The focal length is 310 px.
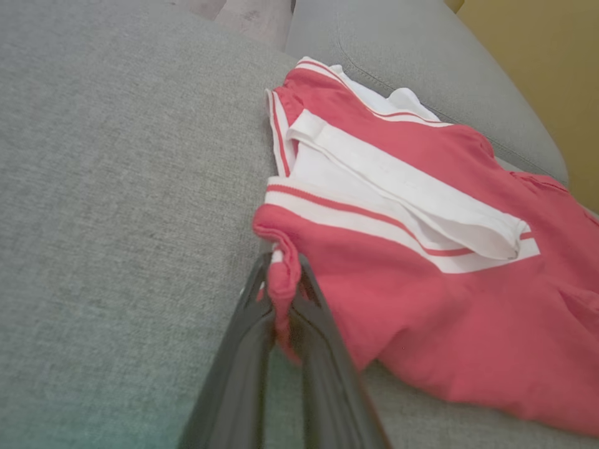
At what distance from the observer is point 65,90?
0.13 m

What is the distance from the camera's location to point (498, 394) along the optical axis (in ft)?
0.41

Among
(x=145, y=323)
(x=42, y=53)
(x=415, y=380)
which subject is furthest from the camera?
(x=42, y=53)

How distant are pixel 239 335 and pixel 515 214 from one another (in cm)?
23.3

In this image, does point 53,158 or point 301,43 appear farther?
point 301,43

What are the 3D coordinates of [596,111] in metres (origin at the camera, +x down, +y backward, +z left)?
(-0.240, -0.659, -0.629)

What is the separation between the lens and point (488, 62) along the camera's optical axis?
74.8 cm

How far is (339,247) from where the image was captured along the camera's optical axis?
11.0 centimetres

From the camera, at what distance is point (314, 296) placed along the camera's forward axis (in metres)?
0.09

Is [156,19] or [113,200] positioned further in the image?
[156,19]

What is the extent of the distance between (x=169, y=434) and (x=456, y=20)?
1237mm

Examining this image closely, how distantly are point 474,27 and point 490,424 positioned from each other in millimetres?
1412

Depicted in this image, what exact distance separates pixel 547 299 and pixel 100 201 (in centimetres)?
21.5

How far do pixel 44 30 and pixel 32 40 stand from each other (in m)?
0.01

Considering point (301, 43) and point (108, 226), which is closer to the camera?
point (108, 226)

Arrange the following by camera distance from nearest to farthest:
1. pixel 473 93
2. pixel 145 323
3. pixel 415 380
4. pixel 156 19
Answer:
pixel 145 323 → pixel 415 380 → pixel 156 19 → pixel 473 93

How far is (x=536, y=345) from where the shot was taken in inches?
5.80

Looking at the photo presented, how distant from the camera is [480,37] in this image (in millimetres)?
1100

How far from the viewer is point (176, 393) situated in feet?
0.28

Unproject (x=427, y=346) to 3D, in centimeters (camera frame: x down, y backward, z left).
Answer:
(4.7, -11.7, -4.9)

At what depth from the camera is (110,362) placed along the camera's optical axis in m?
0.08

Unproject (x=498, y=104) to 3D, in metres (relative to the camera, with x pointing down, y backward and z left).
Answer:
(-0.215, -0.565, -0.355)
